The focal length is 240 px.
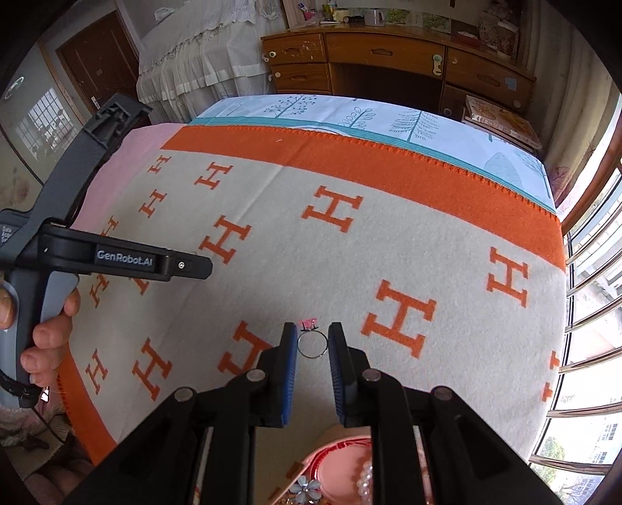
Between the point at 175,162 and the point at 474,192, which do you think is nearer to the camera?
the point at 474,192

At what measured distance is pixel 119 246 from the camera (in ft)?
0.30

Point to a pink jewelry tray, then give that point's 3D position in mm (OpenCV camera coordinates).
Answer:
(342,462), at (20, 128, 116)

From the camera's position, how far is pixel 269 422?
6.1 cm

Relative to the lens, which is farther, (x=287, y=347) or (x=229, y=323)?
(x=229, y=323)

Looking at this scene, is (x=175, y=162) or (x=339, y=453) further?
(x=175, y=162)

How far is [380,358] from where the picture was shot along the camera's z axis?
0.15 m

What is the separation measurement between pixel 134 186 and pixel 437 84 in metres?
1.03

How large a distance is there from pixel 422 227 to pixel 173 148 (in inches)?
17.17

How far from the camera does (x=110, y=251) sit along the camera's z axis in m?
0.09

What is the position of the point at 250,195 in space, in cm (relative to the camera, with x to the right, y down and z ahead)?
(-6.6, -7.7, 24.2)

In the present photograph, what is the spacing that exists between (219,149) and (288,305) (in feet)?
0.88

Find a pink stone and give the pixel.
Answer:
[311,342]

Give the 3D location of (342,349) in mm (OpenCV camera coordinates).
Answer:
(12, 32, 89)

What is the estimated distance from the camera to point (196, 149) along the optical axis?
12.84 inches

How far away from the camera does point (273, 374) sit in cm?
7.5

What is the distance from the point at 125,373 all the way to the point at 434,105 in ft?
3.95

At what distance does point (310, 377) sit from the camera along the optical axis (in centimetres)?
15.3

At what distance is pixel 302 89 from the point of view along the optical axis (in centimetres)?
94.5
